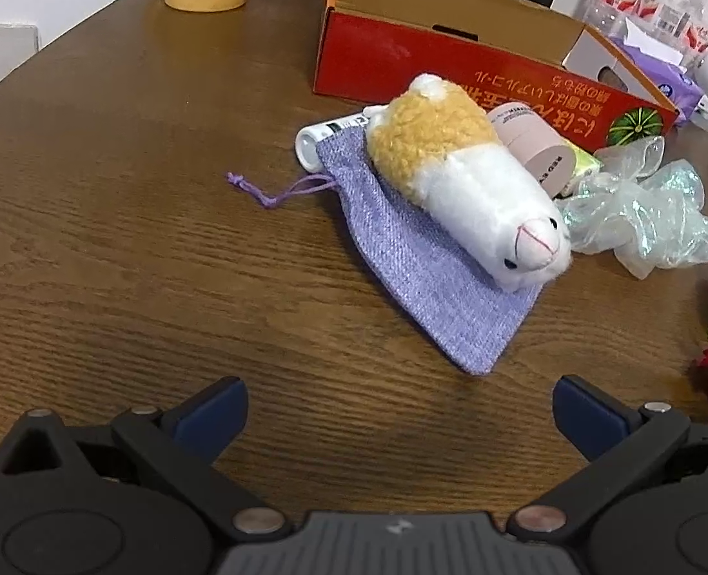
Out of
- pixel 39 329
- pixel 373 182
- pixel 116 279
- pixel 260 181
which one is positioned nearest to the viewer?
pixel 39 329

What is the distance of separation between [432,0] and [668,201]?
0.374 m

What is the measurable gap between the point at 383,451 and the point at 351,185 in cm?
12.5

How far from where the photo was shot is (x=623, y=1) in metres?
0.502

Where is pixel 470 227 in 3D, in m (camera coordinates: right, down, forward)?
(0.052, -0.027, 0.213)

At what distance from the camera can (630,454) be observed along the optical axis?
0.073 m

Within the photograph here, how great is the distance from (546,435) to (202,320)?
0.164 m

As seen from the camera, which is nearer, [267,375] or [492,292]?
[267,375]

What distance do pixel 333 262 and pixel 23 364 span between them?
0.522ft

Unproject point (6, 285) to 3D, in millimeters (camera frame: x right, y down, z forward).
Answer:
(-171, 2, 191)

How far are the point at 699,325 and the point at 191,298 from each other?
0.323 metres

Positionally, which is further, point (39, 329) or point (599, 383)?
point (599, 383)

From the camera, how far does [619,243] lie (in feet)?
0.866

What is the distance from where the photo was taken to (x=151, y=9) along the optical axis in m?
0.417

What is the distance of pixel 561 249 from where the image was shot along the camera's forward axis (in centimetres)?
21.6

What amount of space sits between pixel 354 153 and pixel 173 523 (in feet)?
0.668

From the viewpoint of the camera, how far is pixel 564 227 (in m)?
0.220

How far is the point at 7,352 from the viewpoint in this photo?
17.1 cm

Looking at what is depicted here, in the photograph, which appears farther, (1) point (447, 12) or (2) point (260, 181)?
(1) point (447, 12)

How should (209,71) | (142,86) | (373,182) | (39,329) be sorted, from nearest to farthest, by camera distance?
(39,329) → (373,182) → (142,86) → (209,71)

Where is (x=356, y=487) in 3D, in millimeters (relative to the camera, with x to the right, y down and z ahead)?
(0, 76, 173)

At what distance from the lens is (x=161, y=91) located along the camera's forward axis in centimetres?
31.5

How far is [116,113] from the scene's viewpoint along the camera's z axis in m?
0.290
